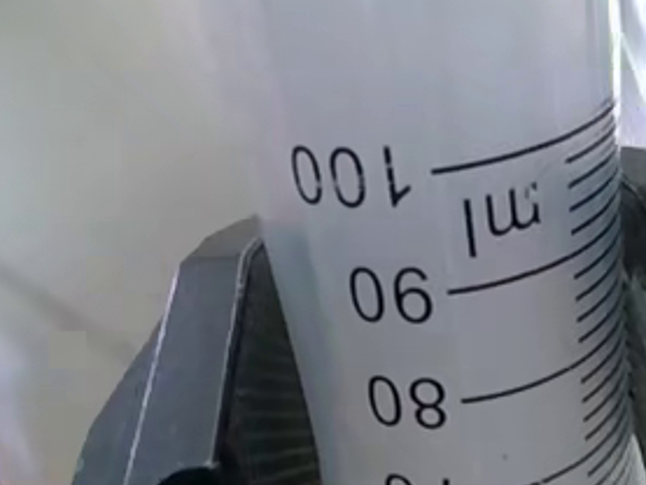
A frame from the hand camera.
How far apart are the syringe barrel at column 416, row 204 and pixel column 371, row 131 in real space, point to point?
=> approx. 0.7 cm
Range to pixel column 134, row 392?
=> approx. 7.0 cm
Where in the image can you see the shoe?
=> not visible
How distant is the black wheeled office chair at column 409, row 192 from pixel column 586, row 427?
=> no black wheeled office chair in view
